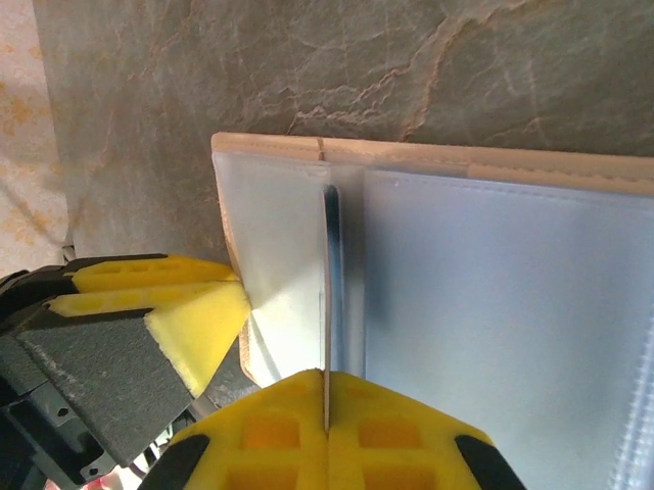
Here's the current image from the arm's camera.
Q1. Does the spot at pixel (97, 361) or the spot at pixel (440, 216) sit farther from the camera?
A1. spot at pixel (97, 361)

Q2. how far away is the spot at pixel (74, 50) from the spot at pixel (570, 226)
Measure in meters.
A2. 0.380

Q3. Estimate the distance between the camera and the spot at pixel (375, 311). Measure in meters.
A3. 0.108

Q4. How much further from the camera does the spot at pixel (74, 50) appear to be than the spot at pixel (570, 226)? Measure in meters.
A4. 0.248

